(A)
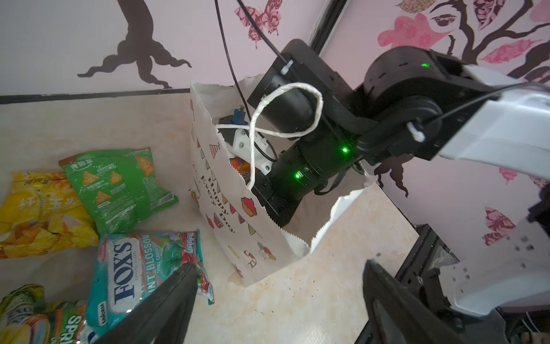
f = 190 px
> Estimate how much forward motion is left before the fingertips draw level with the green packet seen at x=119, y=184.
~0.21 m
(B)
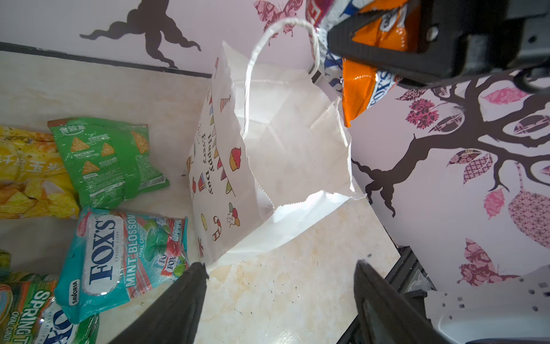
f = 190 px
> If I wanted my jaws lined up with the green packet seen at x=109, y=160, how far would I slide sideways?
0.26 m left
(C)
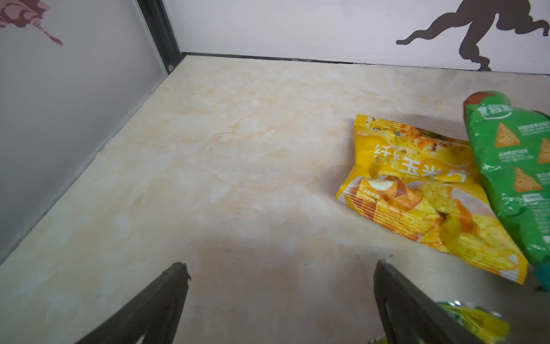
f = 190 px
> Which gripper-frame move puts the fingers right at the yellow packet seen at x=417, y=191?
0.11 m right, 0.00 m up and 0.07 m forward
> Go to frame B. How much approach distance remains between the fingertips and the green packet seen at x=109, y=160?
~0.21 m
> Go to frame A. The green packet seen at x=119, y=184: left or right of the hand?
left
